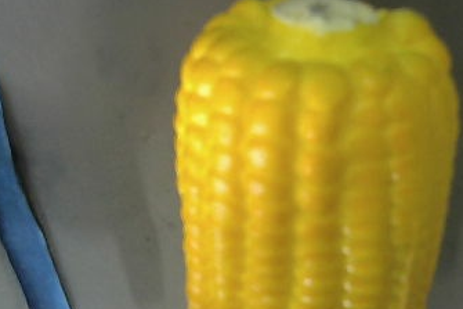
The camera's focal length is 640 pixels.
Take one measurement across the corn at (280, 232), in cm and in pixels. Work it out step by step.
Real span ≈ 4.7 cm
Opposite edges: (184, 232), (441, 232)
Span in pixels = 441 − 184 = 257 px
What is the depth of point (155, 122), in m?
0.14
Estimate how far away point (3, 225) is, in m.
0.14
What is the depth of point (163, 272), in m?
0.16
